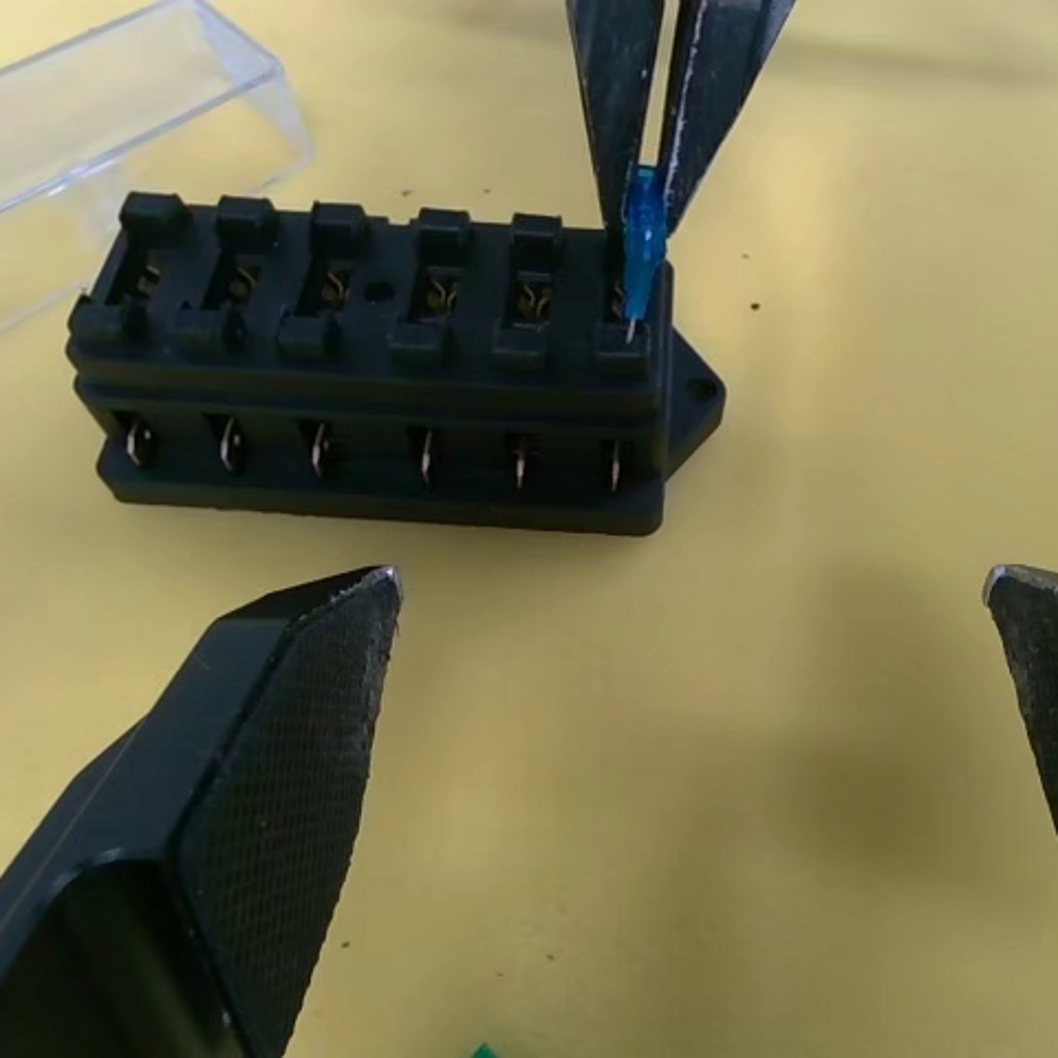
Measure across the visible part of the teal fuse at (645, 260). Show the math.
Actual size ≈ 1.9 cm
Edges: (645, 166), (645, 318)
Size in the image = 318 − 166 = 152 px
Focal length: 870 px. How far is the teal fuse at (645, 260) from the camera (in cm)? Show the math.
Depth = focal length × actual size ÷ size in the image = 870 × 1.9 ÷ 152 = 10.9 cm
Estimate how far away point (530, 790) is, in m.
0.118
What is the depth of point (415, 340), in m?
0.120
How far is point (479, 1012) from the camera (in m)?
0.104
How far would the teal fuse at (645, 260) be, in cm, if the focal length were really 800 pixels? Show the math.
Depth = focal length × actual size ÷ size in the image = 800 × 1.9 ÷ 152 = 10.0 cm
